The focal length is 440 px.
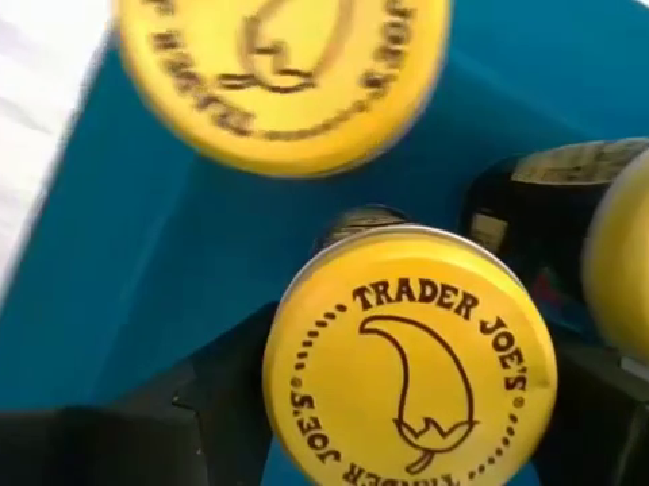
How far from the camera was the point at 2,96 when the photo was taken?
174mm

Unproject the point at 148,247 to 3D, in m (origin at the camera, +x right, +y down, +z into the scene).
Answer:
(-0.071, 0.002, 0.183)

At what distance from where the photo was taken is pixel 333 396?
0.235ft

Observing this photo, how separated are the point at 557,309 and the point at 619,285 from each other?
3.5cm

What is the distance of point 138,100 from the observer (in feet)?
0.570

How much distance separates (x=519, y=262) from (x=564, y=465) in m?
0.061

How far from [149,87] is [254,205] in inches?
4.52

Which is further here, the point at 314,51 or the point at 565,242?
the point at 565,242

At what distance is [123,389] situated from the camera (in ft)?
0.633

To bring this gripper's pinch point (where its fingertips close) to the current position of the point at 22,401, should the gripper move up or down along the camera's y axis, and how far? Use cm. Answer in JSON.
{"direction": "down", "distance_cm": 4.9}

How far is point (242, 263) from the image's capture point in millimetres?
183

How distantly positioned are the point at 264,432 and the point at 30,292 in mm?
151

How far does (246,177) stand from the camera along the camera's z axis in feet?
0.581

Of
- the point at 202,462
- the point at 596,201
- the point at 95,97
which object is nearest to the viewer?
the point at 202,462

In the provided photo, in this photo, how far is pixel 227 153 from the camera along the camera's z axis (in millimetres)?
65

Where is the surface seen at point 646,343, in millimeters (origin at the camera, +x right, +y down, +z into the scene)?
(55, 17, 71)

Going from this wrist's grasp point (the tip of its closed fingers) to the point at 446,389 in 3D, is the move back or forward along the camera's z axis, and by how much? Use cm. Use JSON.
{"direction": "back", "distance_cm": 3.9}

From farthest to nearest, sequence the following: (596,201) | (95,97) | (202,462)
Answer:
(95,97) → (596,201) → (202,462)

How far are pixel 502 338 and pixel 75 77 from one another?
180 mm

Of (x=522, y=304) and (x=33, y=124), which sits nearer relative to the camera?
(x=522, y=304)

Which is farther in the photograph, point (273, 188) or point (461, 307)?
point (273, 188)

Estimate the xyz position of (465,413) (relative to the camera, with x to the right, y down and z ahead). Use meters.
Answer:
(0.023, 0.028, 0.069)

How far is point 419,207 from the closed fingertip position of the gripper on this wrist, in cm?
8.0

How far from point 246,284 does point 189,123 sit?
0.125 metres

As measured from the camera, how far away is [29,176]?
0.179 m

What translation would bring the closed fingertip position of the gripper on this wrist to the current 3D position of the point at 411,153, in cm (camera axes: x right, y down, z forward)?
(1.8, -5.5, 6.6)

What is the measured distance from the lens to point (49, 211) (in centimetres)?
18.1
